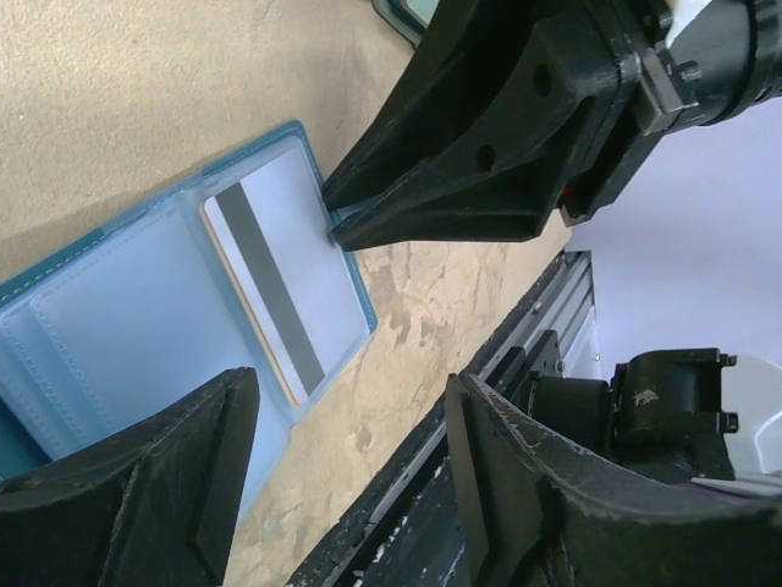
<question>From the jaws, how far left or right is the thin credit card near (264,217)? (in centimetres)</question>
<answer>3.3 centimetres left</answer>
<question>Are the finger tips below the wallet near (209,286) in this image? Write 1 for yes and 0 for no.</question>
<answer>1</answer>
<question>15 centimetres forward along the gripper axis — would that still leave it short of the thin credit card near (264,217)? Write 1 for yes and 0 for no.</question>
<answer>0</answer>
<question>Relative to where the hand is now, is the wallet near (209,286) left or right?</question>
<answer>Left</answer>
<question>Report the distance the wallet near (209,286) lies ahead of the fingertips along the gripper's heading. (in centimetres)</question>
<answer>3.4 centimetres</answer>
